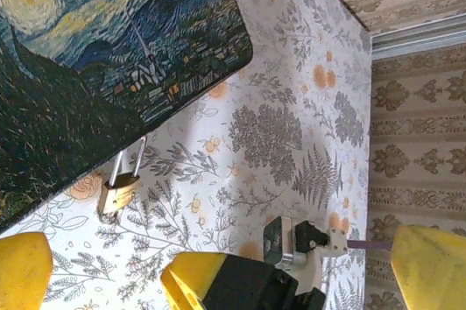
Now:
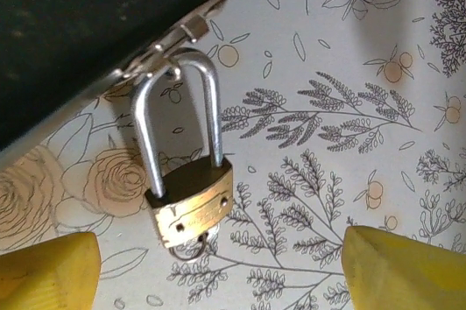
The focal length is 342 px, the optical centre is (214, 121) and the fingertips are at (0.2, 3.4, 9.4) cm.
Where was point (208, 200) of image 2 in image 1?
[128, 191]
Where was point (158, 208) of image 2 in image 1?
[110, 190]
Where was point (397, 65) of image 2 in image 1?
[212, 144]
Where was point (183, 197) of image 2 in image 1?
[120, 186]
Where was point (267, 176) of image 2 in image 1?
[147, 189]
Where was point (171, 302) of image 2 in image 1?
[95, 247]
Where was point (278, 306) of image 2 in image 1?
[144, 257]
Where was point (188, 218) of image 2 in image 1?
[119, 197]
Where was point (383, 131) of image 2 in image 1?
[202, 175]
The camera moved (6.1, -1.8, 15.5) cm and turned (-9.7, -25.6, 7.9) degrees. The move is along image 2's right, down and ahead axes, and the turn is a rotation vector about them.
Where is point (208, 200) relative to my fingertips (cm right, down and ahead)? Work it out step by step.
Same point in image 1: (128, 191)
Lens distortion: small
Corrected for the turn = (128, 191) rotated by (9.7, 25.6, -7.9) degrees = (290, 131)
Disparity in x = 290 − 208 = 82 px
Pixels from centre = 290 − 214 = 76 px
Depth = (focal length × move right − pixels from centre × move ahead) ÷ disparity = (342 × 6.1 − 76 × 15.5) ÷ 82 = (2086.2 − 1178) ÷ 82 = 908.2 ÷ 82 = 11.1 cm
Right of the camera = (x − centre x) × depth ÷ focal length = (208 − 214) × 11.1 ÷ 342 = -0.2 cm
Down from the camera = (y − centre y) × depth ÷ focal length = (200 − 121) × 11.1 ÷ 342 = 2.6 cm
From the fingertips = (right, down, depth) − fingertips = (-0.2, 2.6, 11.1) − (0.2, 3.4, 9.4) = (-0.4, -0.8, 1.7) cm
Between the fingers? no
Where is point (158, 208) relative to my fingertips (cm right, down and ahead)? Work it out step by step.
Same point in image 1: (110, 190)
Lens distortion: small
Corrected for the turn = (110, 190) rotated by (9.7, 25.6, -7.9) degrees = (273, 132)
Disparity in x = 273 − 158 = 115 px
Pixels from centre = 273 − 214 = 59 px
Depth = (focal length × move right − pixels from centre × move ahead) ÷ disparity = (342 × 6.1 − 59 × 15.5) ÷ 115 = (2086.2 − 914.5) ÷ 115 = 1171.7 ÷ 115 = 10.2 cm
Right of the camera = (x − centre x) × depth ÷ focal length = (158 − 214) × 10.2 ÷ 342 = -1.7 cm
Down from the camera = (y − centre y) × depth ÷ focal length = (208 − 121) × 10.2 ÷ 342 = 2.6 cm
From the fingertips = (right, down, depth) − fingertips = (-1.7, 2.6, 10.2) − (0.2, 3.4, 9.4) = (-1.9, -0.8, 0.8) cm
Between the fingers? maybe
